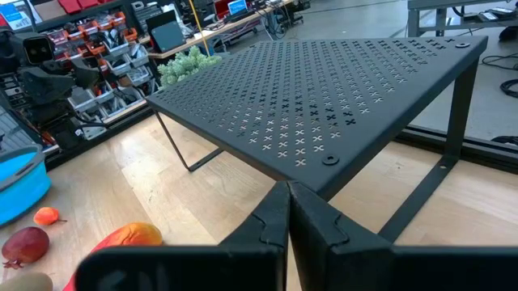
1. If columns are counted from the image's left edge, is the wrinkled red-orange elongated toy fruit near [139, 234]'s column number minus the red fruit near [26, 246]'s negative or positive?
positive
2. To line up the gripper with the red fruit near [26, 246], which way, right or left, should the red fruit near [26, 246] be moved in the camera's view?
right
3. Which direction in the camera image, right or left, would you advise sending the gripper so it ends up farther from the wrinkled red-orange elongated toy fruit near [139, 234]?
right
